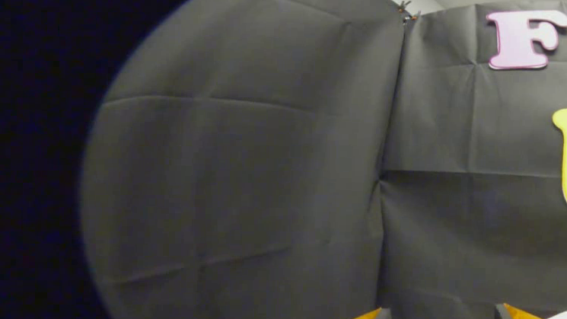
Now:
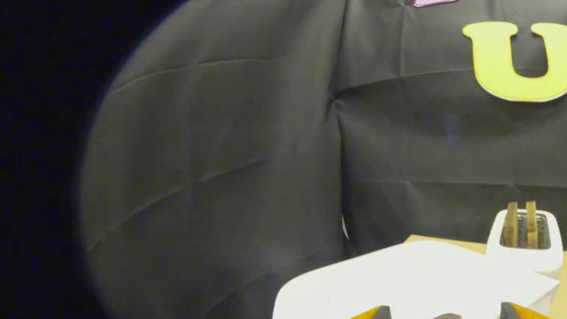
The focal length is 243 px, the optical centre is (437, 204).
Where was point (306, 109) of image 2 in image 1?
[344, 188]
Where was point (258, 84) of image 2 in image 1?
[287, 147]
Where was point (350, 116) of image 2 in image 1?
[397, 208]
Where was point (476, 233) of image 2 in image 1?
out of view
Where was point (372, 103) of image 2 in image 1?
[427, 195]
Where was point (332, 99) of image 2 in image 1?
[377, 180]
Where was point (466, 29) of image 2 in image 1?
[557, 116]
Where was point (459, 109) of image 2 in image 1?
[536, 225]
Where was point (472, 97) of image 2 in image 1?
[553, 212]
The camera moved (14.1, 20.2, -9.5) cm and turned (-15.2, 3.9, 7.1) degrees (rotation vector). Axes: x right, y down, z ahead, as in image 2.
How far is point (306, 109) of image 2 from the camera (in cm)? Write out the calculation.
Match in image 1: (344, 188)
Lens distortion: too large to triangulate
Estimated depth ≈ 73.9 cm
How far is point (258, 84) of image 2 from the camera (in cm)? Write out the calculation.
Match in image 1: (287, 147)
Lens distortion: too large to triangulate
Estimated depth ≈ 53.5 cm
